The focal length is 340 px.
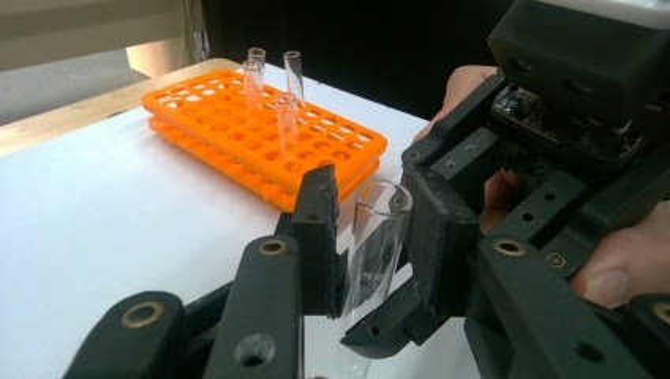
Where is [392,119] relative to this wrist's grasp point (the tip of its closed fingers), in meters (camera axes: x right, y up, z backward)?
(0.072, 0.102, -0.376)

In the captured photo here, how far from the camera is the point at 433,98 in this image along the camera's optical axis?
3.427ft

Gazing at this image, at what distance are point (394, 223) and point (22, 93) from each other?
2.329 m

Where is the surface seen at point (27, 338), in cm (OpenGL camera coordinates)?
(-19.0, -9.2, -21.1)

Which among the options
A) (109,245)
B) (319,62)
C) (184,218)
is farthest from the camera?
(319,62)

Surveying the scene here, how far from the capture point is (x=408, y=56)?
40.54 inches

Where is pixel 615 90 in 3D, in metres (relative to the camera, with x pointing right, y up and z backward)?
(0.077, 0.027, -0.093)

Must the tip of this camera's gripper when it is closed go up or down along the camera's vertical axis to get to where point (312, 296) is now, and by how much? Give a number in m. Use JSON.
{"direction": "down", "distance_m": 0.024}

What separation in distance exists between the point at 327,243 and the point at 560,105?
98 millimetres

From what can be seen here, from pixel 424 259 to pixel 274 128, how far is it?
0.281 m

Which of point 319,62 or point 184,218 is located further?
point 319,62

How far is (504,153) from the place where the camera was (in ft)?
0.451

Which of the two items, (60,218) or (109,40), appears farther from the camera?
(109,40)

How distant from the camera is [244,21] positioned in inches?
53.18

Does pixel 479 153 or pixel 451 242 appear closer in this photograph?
pixel 451 242

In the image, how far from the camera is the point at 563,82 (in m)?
0.106

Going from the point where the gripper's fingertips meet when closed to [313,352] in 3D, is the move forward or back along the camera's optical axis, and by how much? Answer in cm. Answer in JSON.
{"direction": "forward", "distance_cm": 11.2}

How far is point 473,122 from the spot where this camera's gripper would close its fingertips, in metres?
0.066

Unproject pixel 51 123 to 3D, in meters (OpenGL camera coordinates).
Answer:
(-0.352, 0.082, -0.423)

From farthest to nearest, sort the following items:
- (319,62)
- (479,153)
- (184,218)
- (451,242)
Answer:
(319,62), (184,218), (479,153), (451,242)

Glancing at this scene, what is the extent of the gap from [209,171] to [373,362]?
24.4cm

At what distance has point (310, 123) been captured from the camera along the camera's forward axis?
14.09 inches

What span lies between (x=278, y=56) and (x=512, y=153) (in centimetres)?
136.0

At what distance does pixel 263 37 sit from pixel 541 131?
4.638ft

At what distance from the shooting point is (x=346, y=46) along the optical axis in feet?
3.778

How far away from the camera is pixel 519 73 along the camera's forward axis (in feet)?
0.388

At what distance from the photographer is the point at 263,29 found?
4.381 ft
